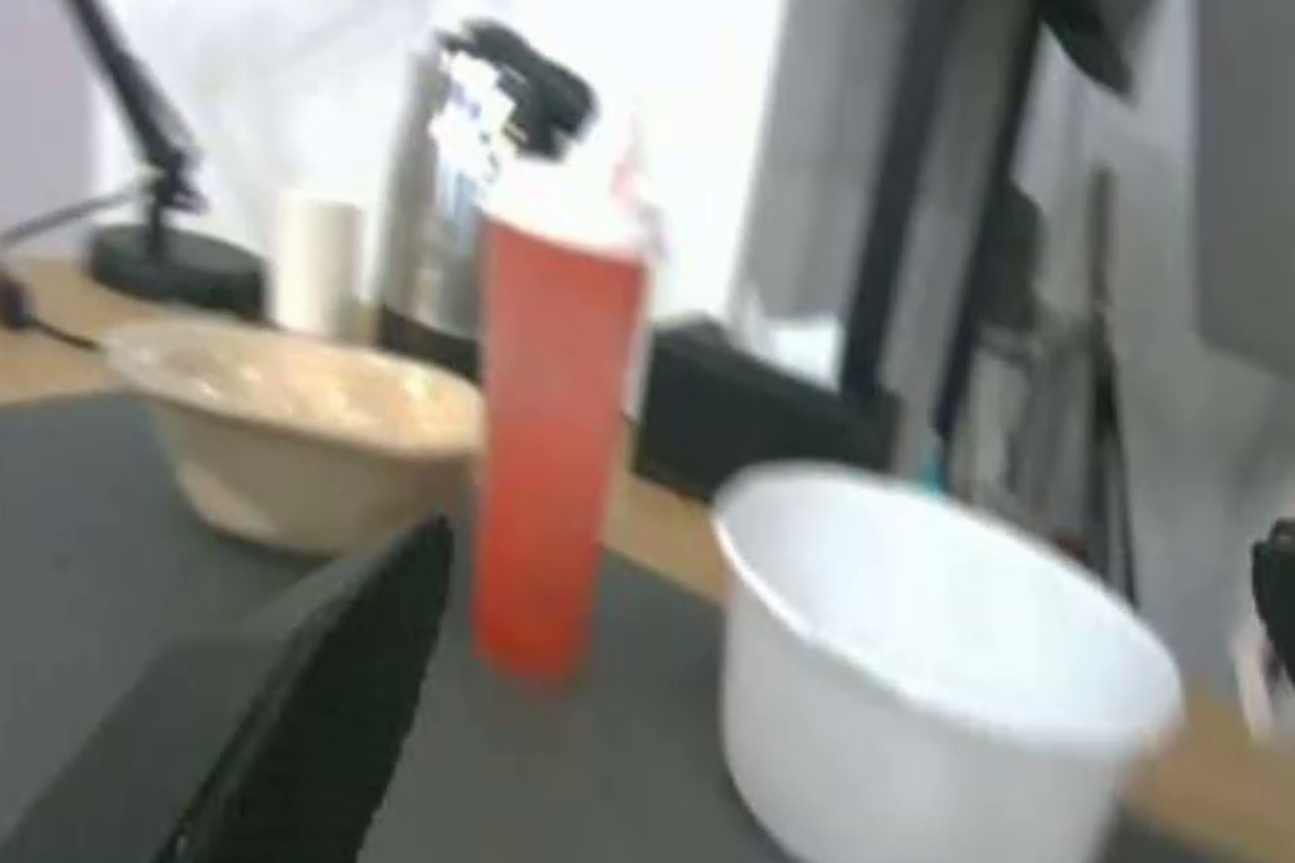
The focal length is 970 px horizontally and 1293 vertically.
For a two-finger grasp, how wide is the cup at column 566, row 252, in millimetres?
approximately 63 millimetres
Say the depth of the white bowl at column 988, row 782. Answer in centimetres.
approximately 38.7 centimetres
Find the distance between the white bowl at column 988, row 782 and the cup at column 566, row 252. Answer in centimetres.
approximately 25.0 centimetres
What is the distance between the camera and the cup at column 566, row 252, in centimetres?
approximately 42.9 centimetres
